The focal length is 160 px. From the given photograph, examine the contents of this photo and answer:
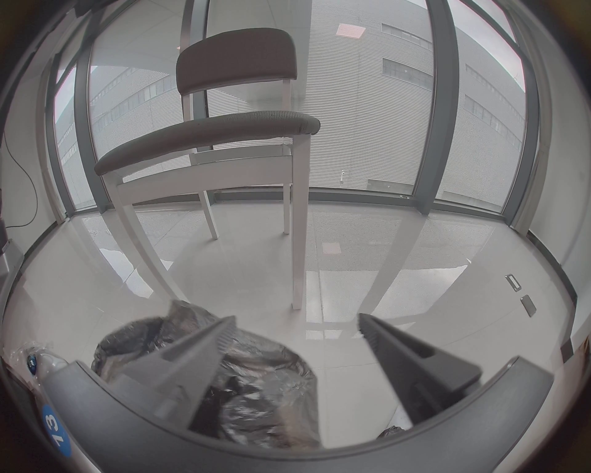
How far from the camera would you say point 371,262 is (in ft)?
1.893

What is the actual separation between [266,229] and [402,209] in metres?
0.908

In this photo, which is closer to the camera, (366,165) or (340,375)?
(340,375)

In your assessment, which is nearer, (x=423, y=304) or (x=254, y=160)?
(x=254, y=160)

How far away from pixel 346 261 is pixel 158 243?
0.903 metres

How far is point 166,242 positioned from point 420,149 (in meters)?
1.613

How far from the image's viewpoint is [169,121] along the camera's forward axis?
73.7 centimetres

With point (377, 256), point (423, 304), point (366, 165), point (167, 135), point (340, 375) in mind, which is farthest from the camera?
point (366, 165)

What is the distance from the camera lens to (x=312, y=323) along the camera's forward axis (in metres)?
0.395

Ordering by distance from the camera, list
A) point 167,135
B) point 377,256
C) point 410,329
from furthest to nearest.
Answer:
1. point 377,256
2. point 410,329
3. point 167,135

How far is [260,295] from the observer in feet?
1.532

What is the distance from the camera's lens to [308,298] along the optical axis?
45.9 centimetres

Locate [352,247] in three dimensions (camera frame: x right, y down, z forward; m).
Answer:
(0.240, 0.046, 0.646)

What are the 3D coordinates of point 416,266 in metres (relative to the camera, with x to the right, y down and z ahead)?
(0.489, 0.121, 0.543)

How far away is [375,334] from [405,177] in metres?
1.224

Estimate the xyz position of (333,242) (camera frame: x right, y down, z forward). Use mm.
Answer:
(164, 26, 674)

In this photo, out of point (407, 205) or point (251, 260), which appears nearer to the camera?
point (251, 260)

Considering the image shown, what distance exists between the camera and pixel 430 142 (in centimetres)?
73.3

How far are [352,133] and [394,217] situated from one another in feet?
1.857

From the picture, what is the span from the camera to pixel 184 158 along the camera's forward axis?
2.970ft

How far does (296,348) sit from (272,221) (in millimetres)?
597

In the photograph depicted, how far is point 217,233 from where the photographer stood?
26.85 inches

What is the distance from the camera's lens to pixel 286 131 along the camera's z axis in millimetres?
167
